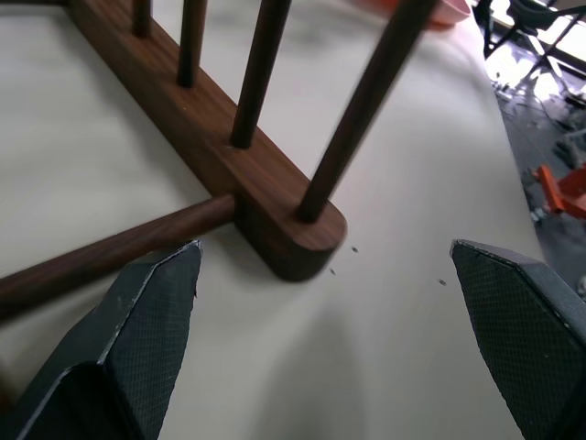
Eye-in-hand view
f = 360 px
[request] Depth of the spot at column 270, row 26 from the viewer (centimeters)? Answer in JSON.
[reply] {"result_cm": 10.1}
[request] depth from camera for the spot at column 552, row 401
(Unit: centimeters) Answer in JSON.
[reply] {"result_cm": 6.2}
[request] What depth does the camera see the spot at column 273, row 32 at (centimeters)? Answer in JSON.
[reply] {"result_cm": 10.2}
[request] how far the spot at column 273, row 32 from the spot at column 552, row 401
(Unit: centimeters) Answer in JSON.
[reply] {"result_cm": 10.7}
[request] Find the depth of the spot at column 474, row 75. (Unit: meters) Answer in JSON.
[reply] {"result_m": 0.315}
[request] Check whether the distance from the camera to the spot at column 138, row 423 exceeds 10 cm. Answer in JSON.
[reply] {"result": false}
